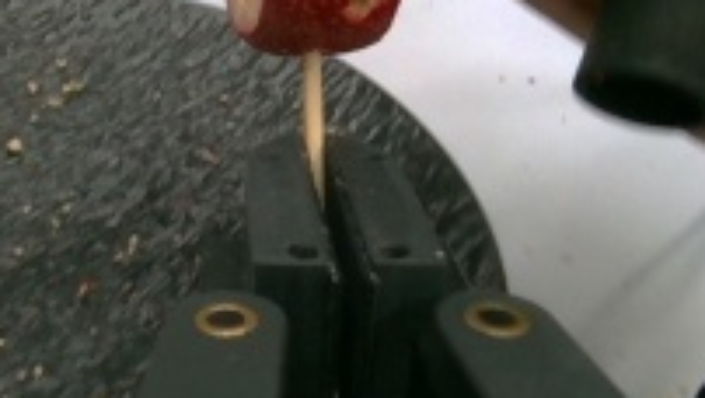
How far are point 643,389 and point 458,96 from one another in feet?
0.445

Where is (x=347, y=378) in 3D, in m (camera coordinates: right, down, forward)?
(-0.001, 0.020, 0.085)

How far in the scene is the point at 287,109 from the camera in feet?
0.836

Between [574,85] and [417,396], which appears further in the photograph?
[574,85]

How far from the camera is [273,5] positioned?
0.305 ft

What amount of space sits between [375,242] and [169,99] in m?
0.177

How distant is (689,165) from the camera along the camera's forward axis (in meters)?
0.327

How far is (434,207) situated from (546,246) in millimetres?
53

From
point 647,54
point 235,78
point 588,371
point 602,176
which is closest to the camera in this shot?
point 588,371

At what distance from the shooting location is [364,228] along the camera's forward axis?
84 mm

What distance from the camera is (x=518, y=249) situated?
260 mm

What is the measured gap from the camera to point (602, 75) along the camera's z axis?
13.6 cm

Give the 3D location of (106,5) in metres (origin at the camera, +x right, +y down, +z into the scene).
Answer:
(-0.087, -0.069, 0.257)

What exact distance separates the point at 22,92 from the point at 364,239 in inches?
7.06

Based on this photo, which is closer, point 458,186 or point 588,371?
point 588,371

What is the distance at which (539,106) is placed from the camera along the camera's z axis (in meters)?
0.330

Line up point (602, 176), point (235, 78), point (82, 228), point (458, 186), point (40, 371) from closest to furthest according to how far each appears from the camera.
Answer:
point (40, 371) < point (82, 228) < point (458, 186) < point (235, 78) < point (602, 176)

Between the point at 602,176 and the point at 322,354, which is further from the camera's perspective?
the point at 602,176

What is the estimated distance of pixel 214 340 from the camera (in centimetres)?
6.9

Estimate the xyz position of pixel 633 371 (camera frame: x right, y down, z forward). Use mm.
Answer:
(79, 49, 234)

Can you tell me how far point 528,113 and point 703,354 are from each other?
0.115 meters

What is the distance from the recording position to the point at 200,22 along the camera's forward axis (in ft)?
0.871

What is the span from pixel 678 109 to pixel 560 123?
190 mm
